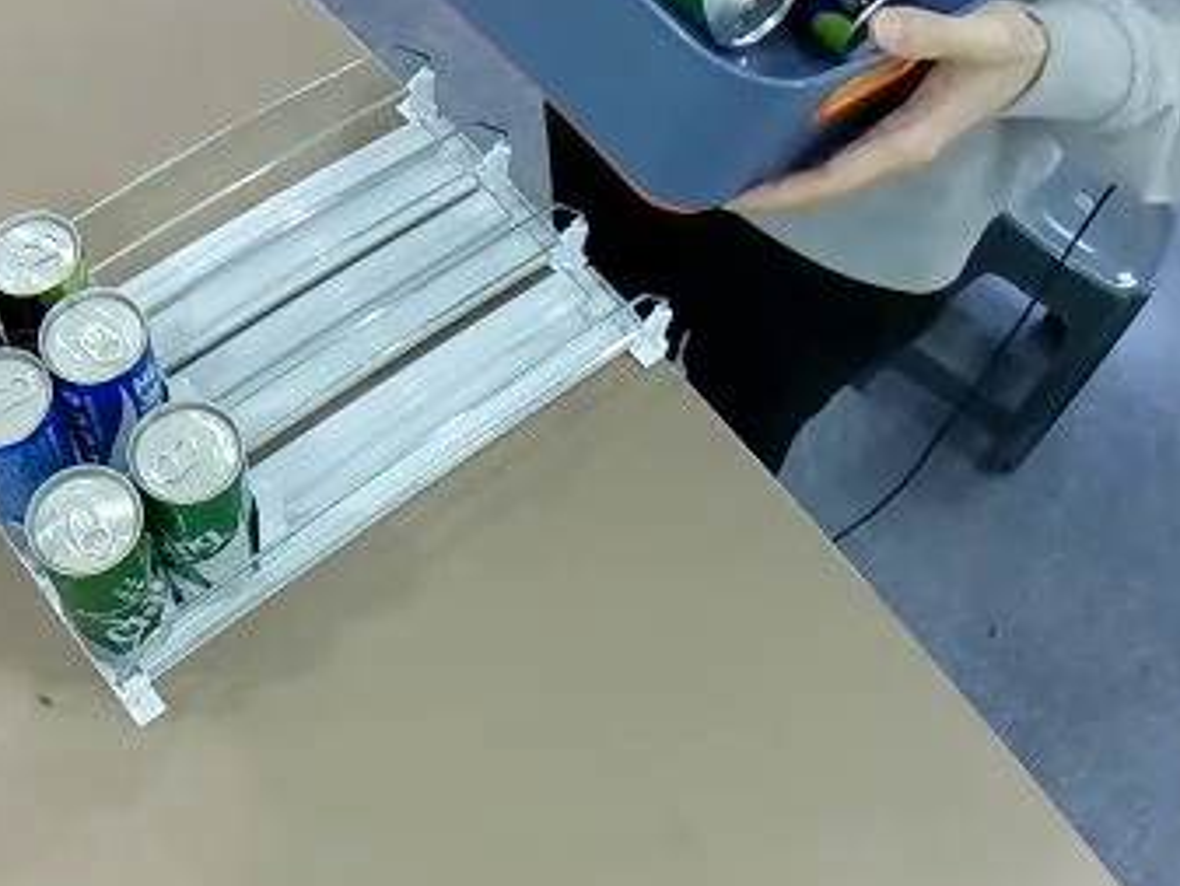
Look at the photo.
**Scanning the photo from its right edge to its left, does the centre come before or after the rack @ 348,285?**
Before.

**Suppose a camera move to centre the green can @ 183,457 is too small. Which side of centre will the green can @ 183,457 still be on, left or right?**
Left.

